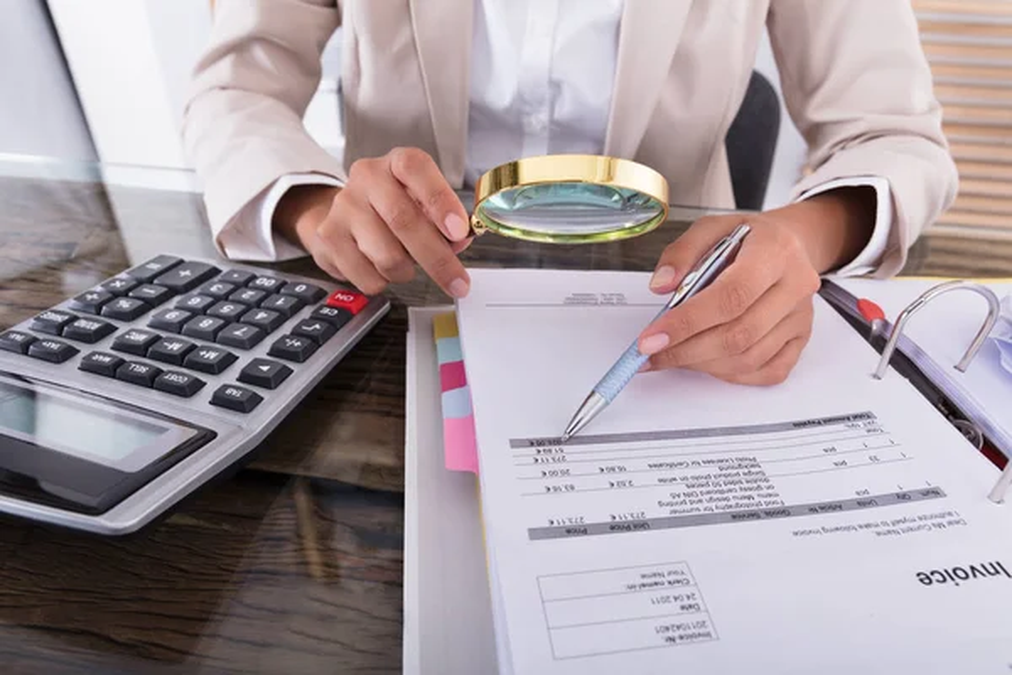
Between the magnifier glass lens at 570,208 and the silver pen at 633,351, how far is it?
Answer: 7.6 cm
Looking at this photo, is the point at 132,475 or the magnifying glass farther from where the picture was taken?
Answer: the magnifying glass
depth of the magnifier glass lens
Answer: 37.4 cm
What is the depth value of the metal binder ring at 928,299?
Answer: 38.8 cm
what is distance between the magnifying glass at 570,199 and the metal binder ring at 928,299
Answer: 19.1 cm
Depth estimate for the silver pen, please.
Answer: 36.8 cm
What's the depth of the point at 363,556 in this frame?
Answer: 30.5 cm
